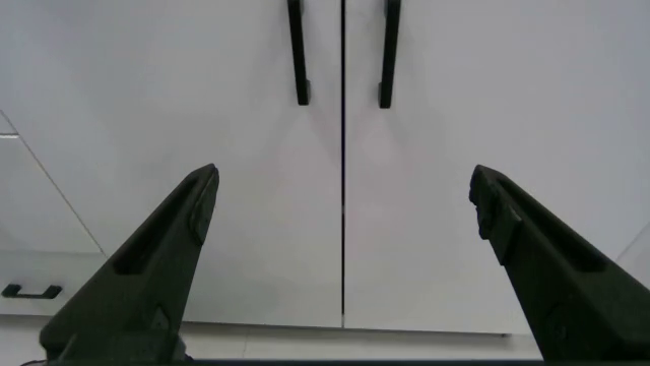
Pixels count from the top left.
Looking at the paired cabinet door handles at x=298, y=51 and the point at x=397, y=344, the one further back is the point at x=397, y=344.
